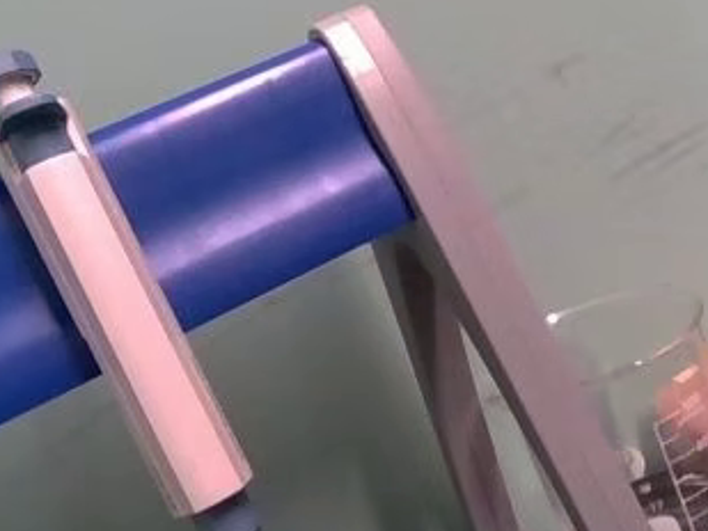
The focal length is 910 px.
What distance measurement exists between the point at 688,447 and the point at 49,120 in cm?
25.6

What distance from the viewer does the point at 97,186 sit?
0.250 m

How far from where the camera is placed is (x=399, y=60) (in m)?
0.278

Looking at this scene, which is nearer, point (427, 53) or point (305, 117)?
point (305, 117)

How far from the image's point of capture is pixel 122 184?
26.7cm

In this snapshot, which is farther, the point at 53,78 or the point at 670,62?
the point at 670,62

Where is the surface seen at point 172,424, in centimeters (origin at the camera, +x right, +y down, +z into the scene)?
(-4.9, 4.4, 25.2)

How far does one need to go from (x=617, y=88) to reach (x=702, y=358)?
17.0 cm

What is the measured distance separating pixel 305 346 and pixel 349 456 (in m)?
0.062

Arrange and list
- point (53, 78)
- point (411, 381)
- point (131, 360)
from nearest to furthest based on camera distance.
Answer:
1. point (131, 360)
2. point (53, 78)
3. point (411, 381)

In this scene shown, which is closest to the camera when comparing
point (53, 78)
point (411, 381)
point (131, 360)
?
point (131, 360)

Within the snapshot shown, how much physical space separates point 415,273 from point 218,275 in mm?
105

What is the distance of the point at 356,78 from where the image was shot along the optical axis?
275 millimetres

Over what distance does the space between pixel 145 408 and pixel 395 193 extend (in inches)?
3.90

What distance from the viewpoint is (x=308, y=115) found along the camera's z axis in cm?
27.9

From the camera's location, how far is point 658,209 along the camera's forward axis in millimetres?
472

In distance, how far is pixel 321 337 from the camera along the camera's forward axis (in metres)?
0.428

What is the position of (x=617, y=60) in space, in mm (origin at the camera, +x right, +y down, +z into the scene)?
(134, -104, 450)

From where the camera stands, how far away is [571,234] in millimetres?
458

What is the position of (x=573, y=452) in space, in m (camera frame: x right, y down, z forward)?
(0.071, 0.060, 0.287)

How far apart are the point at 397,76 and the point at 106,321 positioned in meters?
0.112

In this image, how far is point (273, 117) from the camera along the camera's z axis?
10.91 inches

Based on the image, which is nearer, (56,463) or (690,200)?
(56,463)
